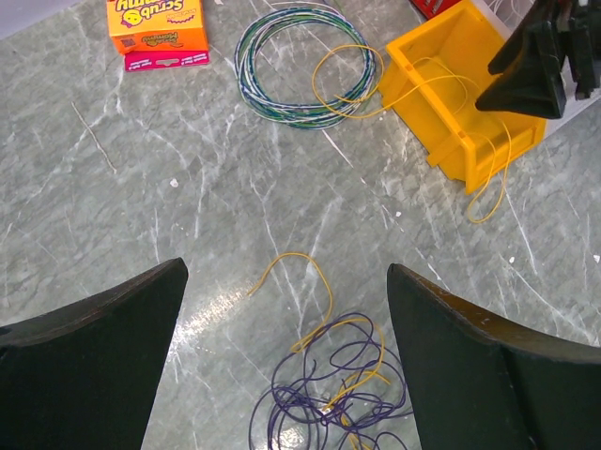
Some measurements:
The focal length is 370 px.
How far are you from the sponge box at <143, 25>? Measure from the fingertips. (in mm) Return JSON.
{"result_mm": 396}
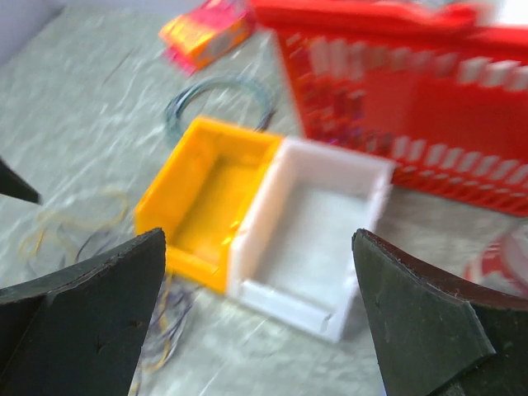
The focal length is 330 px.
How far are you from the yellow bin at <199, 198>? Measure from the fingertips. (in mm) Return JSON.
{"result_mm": 299}
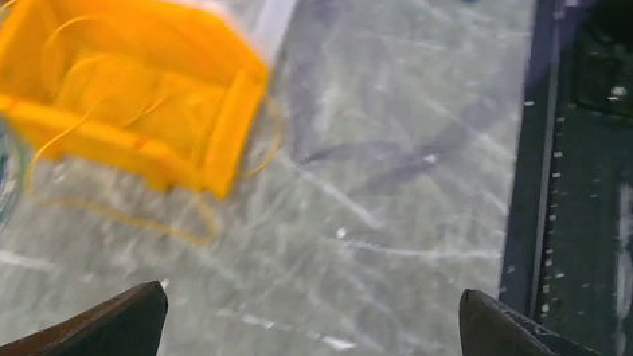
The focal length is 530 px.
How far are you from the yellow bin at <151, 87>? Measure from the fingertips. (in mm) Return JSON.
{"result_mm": 360}
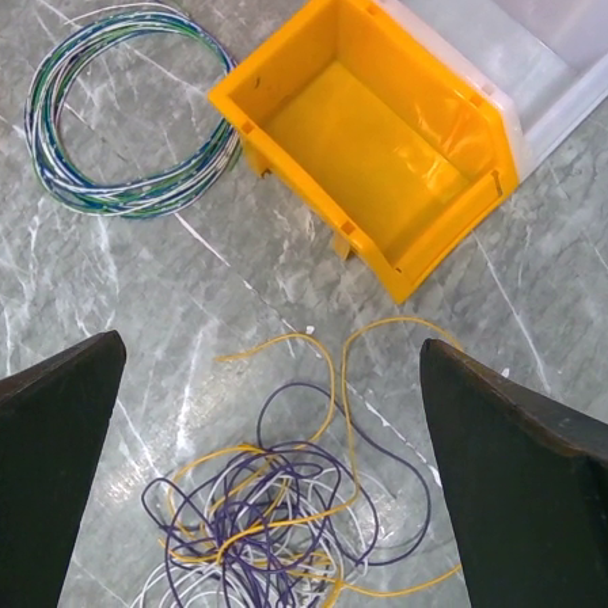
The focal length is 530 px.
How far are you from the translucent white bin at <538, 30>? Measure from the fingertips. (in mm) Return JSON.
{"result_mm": 381}
